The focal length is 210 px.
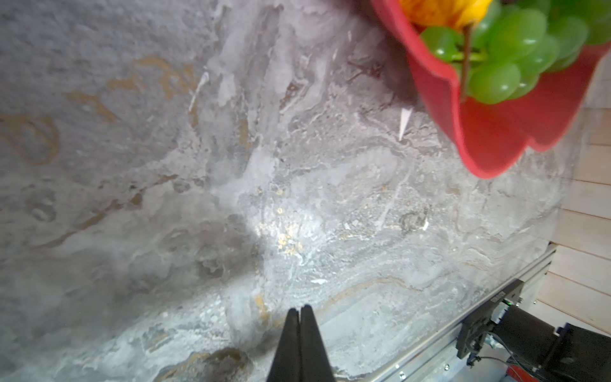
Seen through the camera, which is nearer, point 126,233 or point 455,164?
point 126,233

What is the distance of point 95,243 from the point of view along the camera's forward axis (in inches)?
3.06

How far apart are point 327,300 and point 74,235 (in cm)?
13.5

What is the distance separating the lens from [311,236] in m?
0.127

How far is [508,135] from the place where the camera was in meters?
0.116

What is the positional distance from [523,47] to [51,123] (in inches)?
7.00

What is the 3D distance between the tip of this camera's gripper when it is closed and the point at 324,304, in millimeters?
61

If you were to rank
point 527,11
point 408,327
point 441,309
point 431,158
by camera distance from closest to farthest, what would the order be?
point 527,11 → point 431,158 → point 408,327 → point 441,309

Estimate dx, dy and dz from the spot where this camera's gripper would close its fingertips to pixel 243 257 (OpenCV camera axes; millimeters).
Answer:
(-27, -22, 14)

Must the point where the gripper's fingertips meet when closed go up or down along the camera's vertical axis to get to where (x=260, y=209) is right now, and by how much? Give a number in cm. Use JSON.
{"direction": "up", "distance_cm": 4.5}

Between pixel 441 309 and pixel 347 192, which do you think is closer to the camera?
pixel 347 192

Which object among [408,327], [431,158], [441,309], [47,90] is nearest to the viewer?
[47,90]

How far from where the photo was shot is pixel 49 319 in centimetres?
7.7

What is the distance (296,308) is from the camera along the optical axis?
136 millimetres

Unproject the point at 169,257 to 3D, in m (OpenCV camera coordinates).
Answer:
(-0.055, 0.024, 0.091)

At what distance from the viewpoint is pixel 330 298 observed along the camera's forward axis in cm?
15.0

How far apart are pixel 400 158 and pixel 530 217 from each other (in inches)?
13.82

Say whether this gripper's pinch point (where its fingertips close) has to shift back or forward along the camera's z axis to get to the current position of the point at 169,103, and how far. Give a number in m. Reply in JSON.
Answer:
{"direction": "back", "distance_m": 0.017}

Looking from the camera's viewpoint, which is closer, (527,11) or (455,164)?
(527,11)

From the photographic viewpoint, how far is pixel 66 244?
0.242 ft

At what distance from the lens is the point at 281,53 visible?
0.299 feet

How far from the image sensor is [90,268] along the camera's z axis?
0.079 m

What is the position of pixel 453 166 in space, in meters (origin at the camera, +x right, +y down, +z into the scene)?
(0.132, -0.025, 0.182)

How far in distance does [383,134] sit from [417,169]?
47 millimetres

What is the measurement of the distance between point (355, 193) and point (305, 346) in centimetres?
8.7

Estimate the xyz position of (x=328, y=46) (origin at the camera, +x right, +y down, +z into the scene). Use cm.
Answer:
(1.4, -6.6, 10.1)
